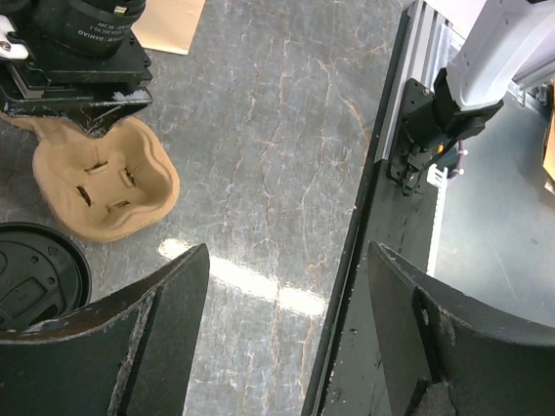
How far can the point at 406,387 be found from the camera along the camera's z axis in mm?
99

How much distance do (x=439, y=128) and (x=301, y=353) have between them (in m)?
0.354

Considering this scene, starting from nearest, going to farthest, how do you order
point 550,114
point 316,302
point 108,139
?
point 108,139, point 316,302, point 550,114

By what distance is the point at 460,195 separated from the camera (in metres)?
0.615

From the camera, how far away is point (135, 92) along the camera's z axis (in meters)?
0.282

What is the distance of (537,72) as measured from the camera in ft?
2.477

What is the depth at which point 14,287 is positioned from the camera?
244 millimetres

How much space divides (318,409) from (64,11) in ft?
1.384

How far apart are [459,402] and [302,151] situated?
0.445m

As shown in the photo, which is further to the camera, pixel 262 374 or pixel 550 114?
pixel 550 114

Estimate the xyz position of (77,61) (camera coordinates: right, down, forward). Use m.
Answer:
(-0.119, -0.087, 0.229)

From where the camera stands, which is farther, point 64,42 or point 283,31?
point 283,31

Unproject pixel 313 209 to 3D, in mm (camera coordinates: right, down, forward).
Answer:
(45, 2, 484)

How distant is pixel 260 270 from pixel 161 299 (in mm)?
337

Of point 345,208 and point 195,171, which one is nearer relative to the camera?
point 195,171

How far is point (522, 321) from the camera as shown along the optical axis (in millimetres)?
77

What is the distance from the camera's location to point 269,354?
0.411 meters

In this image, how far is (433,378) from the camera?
80 millimetres

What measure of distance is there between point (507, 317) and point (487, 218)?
2.065ft

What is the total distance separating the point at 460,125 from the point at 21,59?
47.3 cm

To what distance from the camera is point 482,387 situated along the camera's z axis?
2.35 inches

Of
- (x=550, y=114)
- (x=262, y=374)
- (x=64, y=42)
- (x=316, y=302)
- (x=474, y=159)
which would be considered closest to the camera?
(x=64, y=42)

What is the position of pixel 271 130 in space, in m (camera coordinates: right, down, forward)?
(-0.008, -0.099, 0.487)
